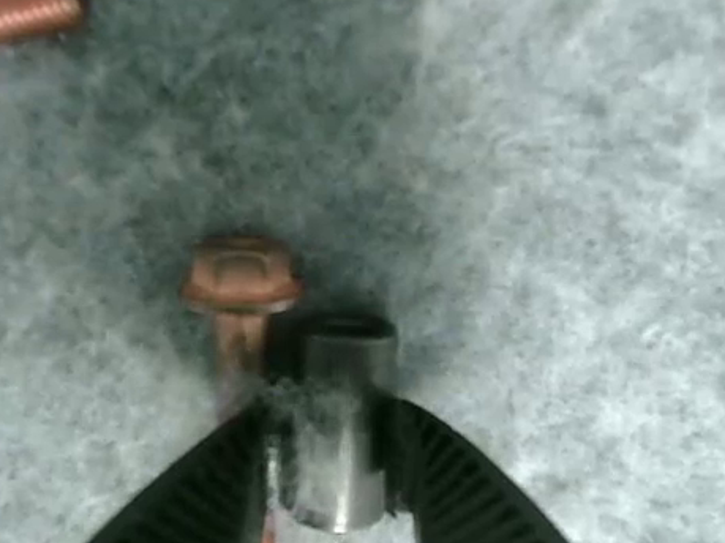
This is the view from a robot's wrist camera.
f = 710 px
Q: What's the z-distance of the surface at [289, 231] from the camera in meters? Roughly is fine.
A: 0.12
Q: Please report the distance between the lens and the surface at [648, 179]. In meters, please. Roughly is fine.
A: 0.12
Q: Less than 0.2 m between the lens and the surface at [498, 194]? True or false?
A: true
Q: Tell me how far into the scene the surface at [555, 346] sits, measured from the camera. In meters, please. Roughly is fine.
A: 0.13
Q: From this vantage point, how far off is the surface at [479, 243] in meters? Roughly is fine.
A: 0.13
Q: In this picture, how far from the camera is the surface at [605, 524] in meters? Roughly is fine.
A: 0.14
